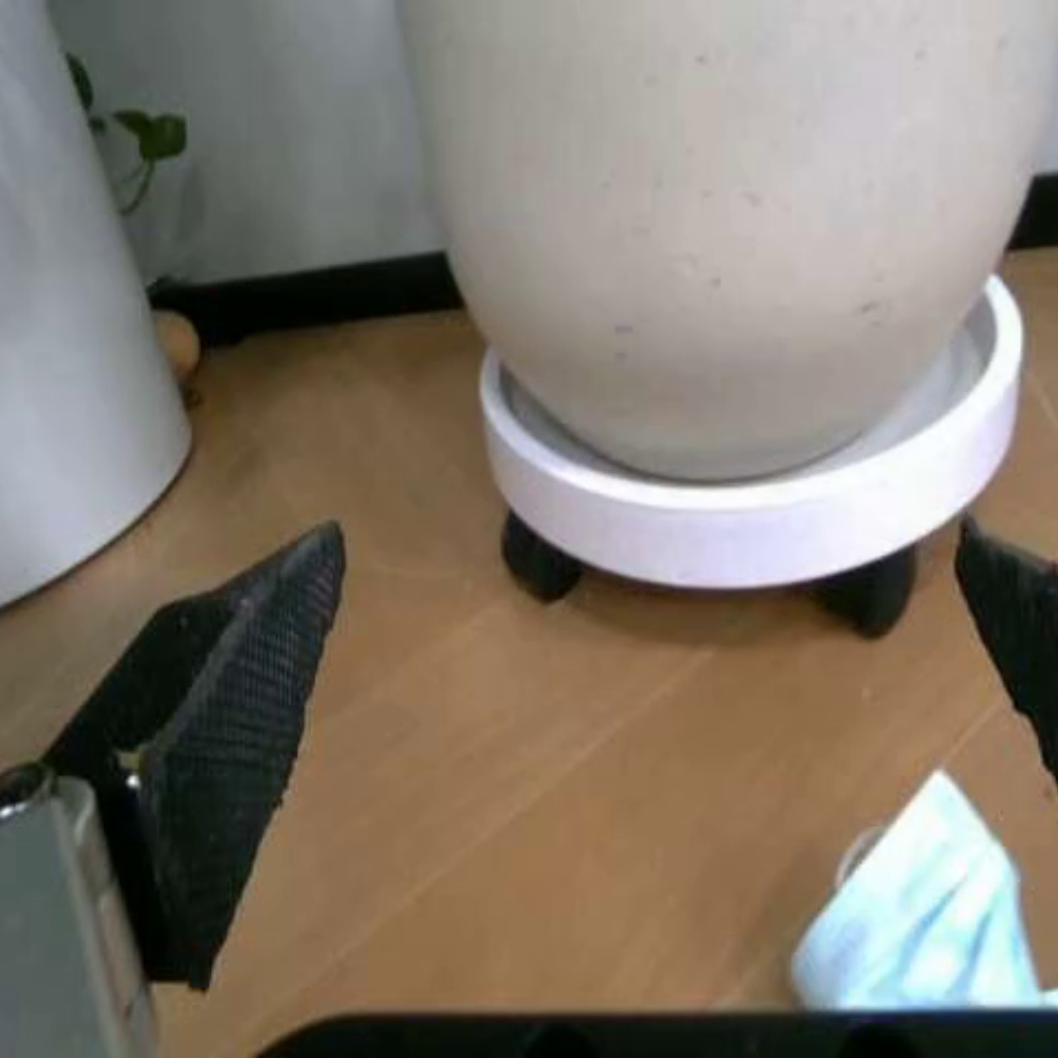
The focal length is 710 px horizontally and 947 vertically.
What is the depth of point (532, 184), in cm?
37.6
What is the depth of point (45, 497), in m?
0.66
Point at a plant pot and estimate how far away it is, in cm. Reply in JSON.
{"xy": [728, 214], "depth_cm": 34.1}
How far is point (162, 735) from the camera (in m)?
0.08
